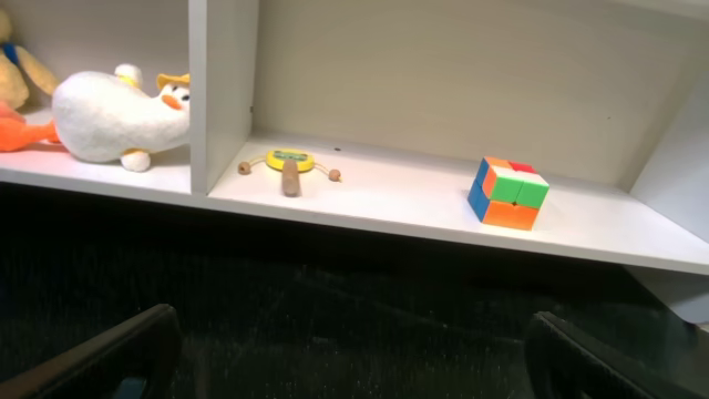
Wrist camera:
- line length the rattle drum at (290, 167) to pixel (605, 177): 17.2 inches
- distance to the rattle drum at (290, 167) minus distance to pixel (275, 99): -3.2 inches
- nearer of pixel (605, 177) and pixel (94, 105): pixel (94, 105)
